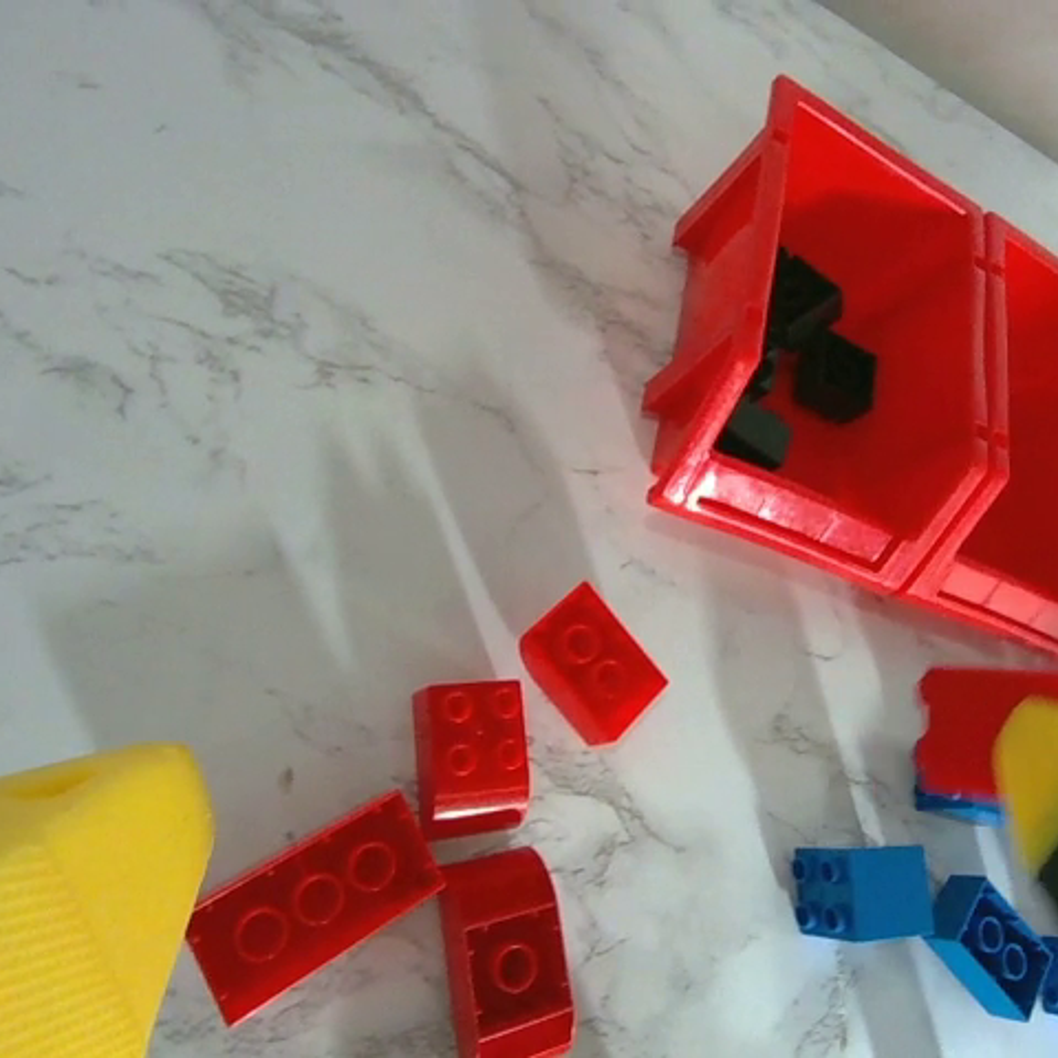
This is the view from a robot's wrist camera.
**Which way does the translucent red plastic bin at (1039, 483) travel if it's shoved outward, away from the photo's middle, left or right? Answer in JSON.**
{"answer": "right"}

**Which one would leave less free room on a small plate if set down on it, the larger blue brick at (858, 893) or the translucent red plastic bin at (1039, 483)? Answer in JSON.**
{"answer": "the translucent red plastic bin"}

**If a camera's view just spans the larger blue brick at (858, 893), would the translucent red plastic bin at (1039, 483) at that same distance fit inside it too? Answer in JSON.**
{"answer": "no"}

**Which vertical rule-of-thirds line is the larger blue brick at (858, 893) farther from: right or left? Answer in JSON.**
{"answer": "left"}

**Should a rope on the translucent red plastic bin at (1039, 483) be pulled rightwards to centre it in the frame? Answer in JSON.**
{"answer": "no"}

